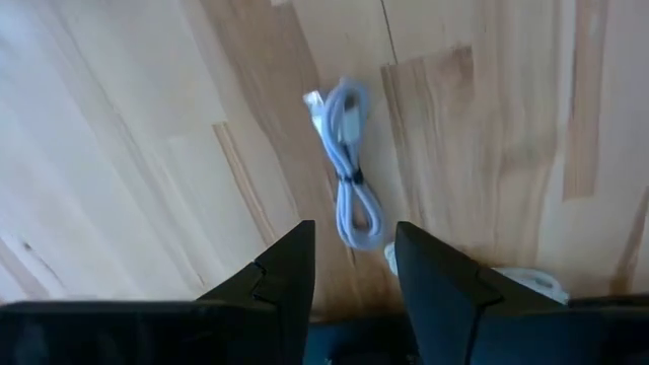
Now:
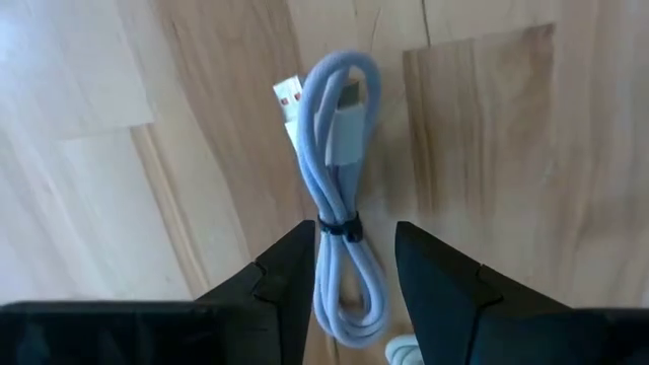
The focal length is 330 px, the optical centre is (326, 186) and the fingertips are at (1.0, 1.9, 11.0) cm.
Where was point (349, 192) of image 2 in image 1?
[354, 156]
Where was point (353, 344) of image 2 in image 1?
[363, 248]
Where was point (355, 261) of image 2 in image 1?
[360, 197]
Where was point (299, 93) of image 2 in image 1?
[320, 102]
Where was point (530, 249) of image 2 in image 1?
[470, 182]
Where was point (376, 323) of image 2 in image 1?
[377, 235]
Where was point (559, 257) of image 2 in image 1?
[488, 187]
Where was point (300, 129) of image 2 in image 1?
[323, 129]
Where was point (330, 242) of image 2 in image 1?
[344, 187]
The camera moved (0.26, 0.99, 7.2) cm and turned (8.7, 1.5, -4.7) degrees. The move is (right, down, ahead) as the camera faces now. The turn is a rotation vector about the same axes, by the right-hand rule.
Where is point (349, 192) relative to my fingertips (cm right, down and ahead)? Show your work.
In image 1: (354, 156)
Lens distortion: small
Corrected for the turn = (354, 156) rotated by (-8.7, -1.5, 4.7) degrees = (346, 208)
Shift in y = 208 − 192 = 16 px
Pixels from centre = 208 − 186 = 22 px
Depth = (focal length × move down − pixels from centre × move ahead) ÷ shift = (330 × 0.99 − 22 × 7.2) ÷ 16 = (326.7 − 158.4) ÷ 16 = 168.3 ÷ 16 = 10.5 cm
Right of the camera = (x − centre x) × depth ÷ focal length = (349 − 326) × 10.5 ÷ 330 = 0.7 cm
Down from the camera = (y − centre y) × depth ÷ focal length = (192 − 186) × 10.5 ÷ 330 = 0.2 cm
Offset = (right, down, depth) − fingertips = (0.7, 0.2, 10.5) − (1.0, 1.9, 11.0) = (-0.3, -1.7, -0.5) cm
Between the fingers? maybe
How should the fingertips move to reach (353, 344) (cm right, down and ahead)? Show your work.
In image 1: (363, 248)
Lens distortion: small
Corrected for the turn = (363, 248) rotated by (-8.7, -1.5, 4.7) degrees = (348, 304)
Shift in y = 304 − 344 = -40 px
Pixels from centre = 304 − 186 = 118 px
Depth = (focal length × move down − pixels from centre × move ahead) ÷ shift = (330 × 0.99 − 118 × 7.2) ÷ (-40) = (326.7 − 849.6) ÷ (-40) = -522.9 ÷ (-40) = 13.1 cm
Right of the camera = (x − centre x) × depth ÷ focal length = (353 − 326) × 13.1 ÷ 330 = 1.1 cm
Down from the camera = (y − centre y) × depth ÷ focal length = (344 − 186) × 13.1 ÷ 330 = 6.3 cm
Offset = (right, down, depth) − fingertips = (1.1, 6.3, 13.1) − (1.0, 1.9, 11.0) = (0.1, 4.4, 2.1) cm
Between the fingers? no
